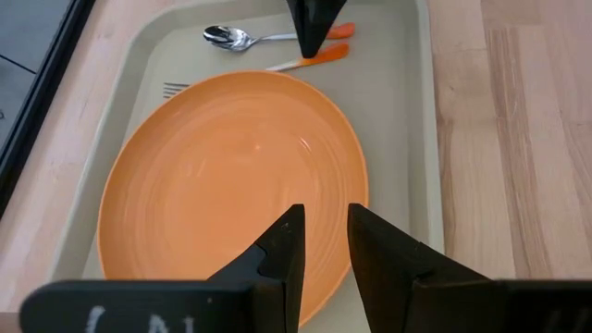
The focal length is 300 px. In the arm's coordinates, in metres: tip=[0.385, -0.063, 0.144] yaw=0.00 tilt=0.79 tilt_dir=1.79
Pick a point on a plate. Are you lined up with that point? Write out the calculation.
Plate: at (245, 149)
Spot straight below the gripper: (352, 266)
Error right in the picture ≈ -0.098 m
Error up in the picture ≈ 0.116 m
Picture right, in the arm's axes = (cos(yaw), sin(yaw)) = (cos(0.00), sin(0.00)) = (1.000, 0.000)
Picture up, in the arm's axes = (-sin(yaw), cos(yaw)) = (0.000, 1.000)
Move = error right × picture right + error up × picture up = -0.098 × (1.000, 0.000) + 0.116 × (0.000, 1.000) = (-0.098, 0.116) m
New position = tip + move = (0.385, -0.063) + (-0.098, 0.116) = (0.287, 0.053) m
Distance to move = √((-0.098)² + 0.116²) = 0.152 m
Lined up (within 0.02 m)? 0.152 ≥ 0.02, so no
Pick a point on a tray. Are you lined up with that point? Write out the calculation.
Tray: at (376, 82)
Spot straight below the gripper: (352, 266)
Error right in the picture ≈ 0.038 m
Error up in the picture ≈ 0.173 m
Picture right, in the arm's axes = (cos(yaw), sin(yaw)) = (cos(0.00), sin(0.00)) = (1.000, 0.000)
Picture up, in the arm's axes = (-sin(yaw), cos(yaw)) = (0.000, 1.000)
Move = error right × picture right + error up × picture up = 0.038 × (1.000, 0.000) + 0.173 × (0.000, 1.000) = (0.038, 0.173) m
New position = tip + move = (0.385, -0.063) + (0.038, 0.173) = (0.423, 0.110) m
Distance to move = √(0.038² + 0.173²) = 0.177 m
Lined up (within 0.02 m)? 0.177 ≥ 0.02, so no
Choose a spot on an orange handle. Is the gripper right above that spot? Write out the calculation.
Orange handle: at (336, 51)
Spot straight below the gripper: (352, 266)
Error right in the picture ≈ 0.001 m
Error up in the picture ≈ 0.219 m
Picture right, in the arm's axes = (cos(yaw), sin(yaw)) = (cos(0.00), sin(0.00)) = (1.000, 0.000)
Picture up, in the arm's axes = (-sin(yaw), cos(yaw)) = (0.000, 1.000)
Move = error right × picture right + error up × picture up = 0.001 × (1.000, 0.000) + 0.219 × (0.000, 1.000) = (0.001, 0.219) m
New position = tip + move = (0.385, -0.063) + (0.001, 0.219) = (0.386, 0.156) m
Distance to move = √(0.001² + 0.219²) = 0.219 m
Lined up (within 0.02 m)? 0.219 ≥ 0.02, so no
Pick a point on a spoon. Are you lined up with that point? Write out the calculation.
Spoon: at (227, 37)
Spot straight below the gripper: (352, 266)
Error right in the picture ≈ -0.125 m
Error up in the picture ≈ 0.260 m
Picture right, in the arm's axes = (cos(yaw), sin(yaw)) = (cos(0.00), sin(0.00)) = (1.000, 0.000)
Picture up, in the arm's axes = (-sin(yaw), cos(yaw)) = (0.000, 1.000)
Move = error right × picture right + error up × picture up = -0.125 × (1.000, 0.000) + 0.260 × (0.000, 1.000) = (-0.125, 0.260) m
New position = tip + move = (0.385, -0.063) + (-0.125, 0.260) = (0.260, 0.197) m
Distance to move = √((-0.125)² + 0.260²) = 0.288 m
Lined up (within 0.02 m)? 0.288 ≥ 0.02, so no
